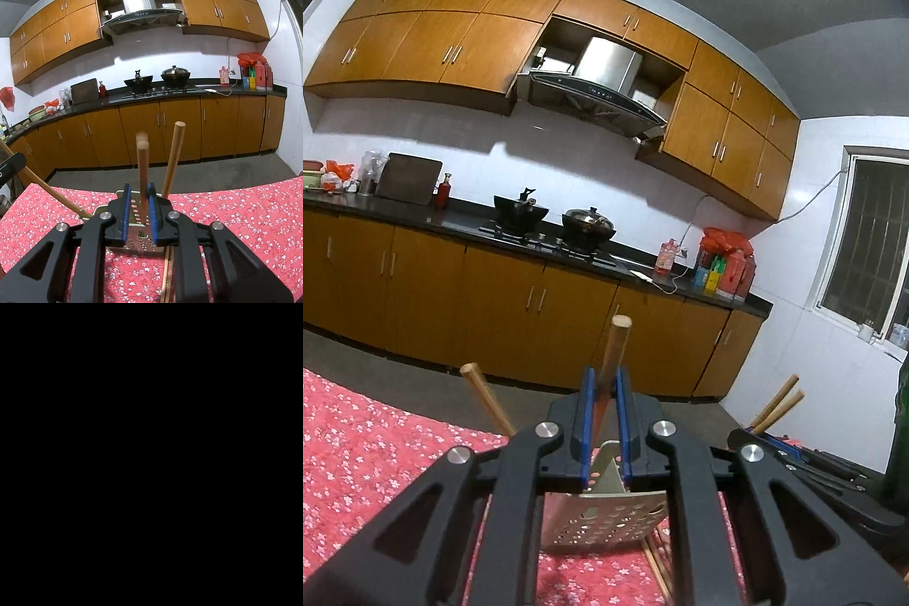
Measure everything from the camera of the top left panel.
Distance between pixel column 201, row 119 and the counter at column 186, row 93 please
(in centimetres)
28.8
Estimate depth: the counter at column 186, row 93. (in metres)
1.174
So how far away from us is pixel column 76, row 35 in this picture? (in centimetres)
103.6
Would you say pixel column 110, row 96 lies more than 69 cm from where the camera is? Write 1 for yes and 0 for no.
1
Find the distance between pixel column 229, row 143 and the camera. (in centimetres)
138.1
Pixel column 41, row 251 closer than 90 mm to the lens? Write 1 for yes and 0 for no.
1
